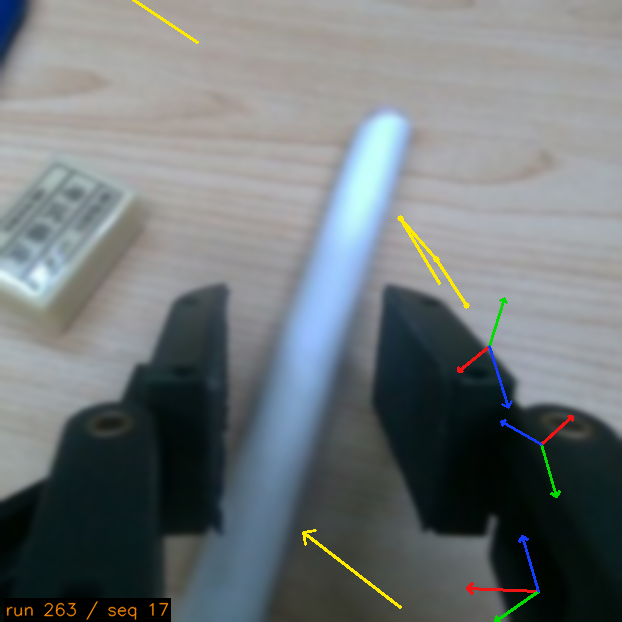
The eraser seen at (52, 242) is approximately 23 millimetres in width.
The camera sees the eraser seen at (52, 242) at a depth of 110 millimetres.
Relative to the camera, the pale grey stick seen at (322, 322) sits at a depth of 112 millimetres.
